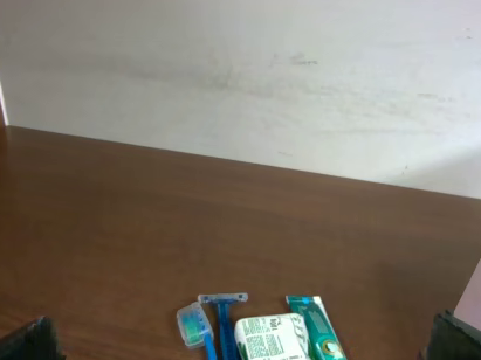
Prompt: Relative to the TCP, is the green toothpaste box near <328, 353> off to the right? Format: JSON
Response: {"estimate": true}

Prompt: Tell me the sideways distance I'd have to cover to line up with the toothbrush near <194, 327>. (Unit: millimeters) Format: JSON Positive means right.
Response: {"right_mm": -41}

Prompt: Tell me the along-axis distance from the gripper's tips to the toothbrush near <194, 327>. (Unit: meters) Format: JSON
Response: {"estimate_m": 0.164}

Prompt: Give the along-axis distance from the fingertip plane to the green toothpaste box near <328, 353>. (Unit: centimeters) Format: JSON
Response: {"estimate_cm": 14.1}

